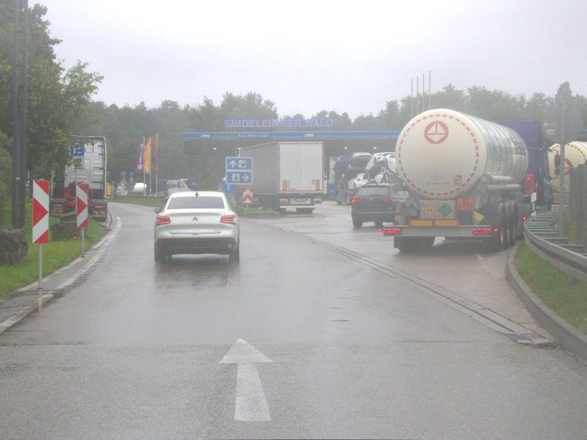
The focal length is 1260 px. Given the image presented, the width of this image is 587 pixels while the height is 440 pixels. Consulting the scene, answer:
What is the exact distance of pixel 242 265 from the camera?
2498cm

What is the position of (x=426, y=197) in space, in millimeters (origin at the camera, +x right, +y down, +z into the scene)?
(3043, -512, 28784)

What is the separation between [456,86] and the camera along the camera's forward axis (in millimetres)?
28082

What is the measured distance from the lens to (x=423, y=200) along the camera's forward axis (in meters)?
28.4

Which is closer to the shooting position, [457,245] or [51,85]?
[457,245]

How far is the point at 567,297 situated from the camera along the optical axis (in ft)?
51.2

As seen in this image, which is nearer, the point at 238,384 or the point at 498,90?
the point at 238,384

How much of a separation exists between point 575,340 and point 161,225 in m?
13.8

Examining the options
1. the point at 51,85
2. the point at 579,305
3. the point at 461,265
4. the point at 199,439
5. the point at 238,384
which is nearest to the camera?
the point at 199,439

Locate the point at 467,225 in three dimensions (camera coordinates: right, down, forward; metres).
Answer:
(3.84, 0.12, 27.71)

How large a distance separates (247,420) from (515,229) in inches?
847

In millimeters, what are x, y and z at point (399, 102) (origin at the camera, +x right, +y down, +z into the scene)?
(2381, -2615, 28223)

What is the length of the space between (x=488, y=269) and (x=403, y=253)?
472cm

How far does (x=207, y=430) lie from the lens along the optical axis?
26.8ft

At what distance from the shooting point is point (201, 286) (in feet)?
82.1

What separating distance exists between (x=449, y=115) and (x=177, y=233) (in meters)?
7.11

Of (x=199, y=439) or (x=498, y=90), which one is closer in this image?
(x=199, y=439)

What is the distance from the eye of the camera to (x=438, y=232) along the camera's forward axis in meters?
27.9

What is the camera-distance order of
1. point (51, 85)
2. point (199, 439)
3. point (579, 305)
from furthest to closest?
point (51, 85)
point (579, 305)
point (199, 439)

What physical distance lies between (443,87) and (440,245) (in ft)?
11.4

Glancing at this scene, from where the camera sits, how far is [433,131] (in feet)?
92.3

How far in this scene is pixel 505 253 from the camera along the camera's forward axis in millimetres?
27618

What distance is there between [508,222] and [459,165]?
207cm
